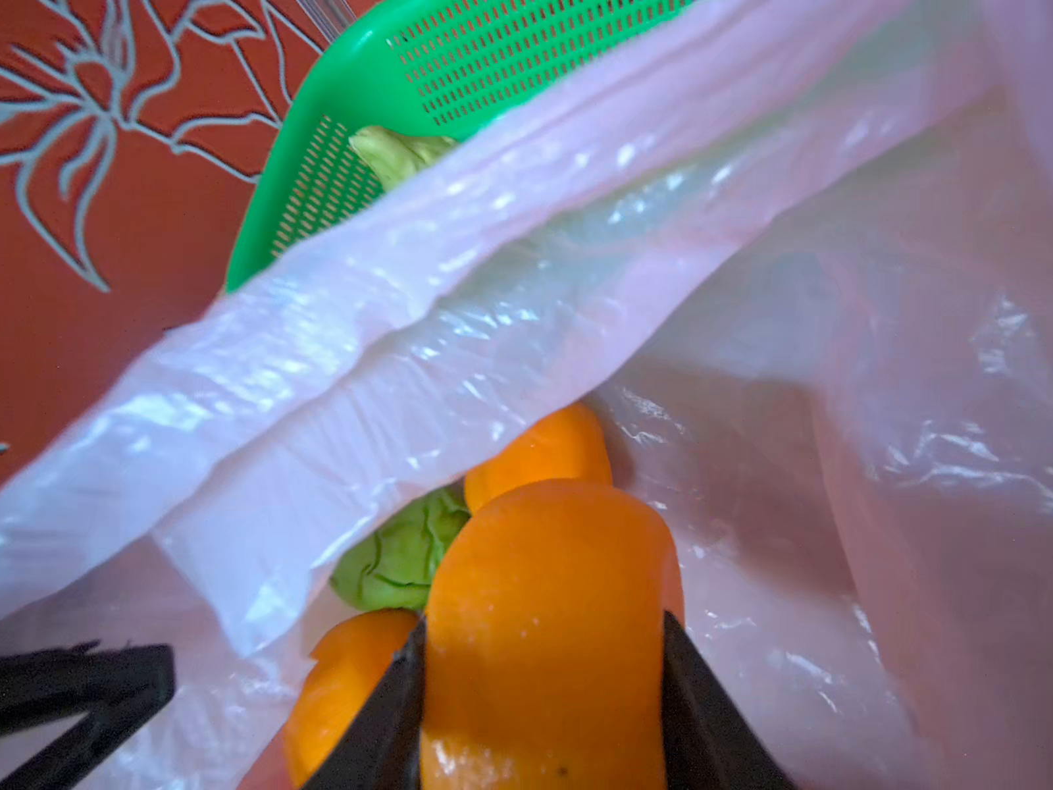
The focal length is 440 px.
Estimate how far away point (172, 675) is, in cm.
11.4
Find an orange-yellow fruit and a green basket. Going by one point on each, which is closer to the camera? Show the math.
Orange-yellow fruit: at (555, 588), depth ≈ 7.9 cm
Green basket: at (432, 64), depth ≈ 35.9 cm
Depths: 7.9 < 35.9
Closer to the camera: orange-yellow fruit
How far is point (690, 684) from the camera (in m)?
0.071
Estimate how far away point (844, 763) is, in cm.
16.2
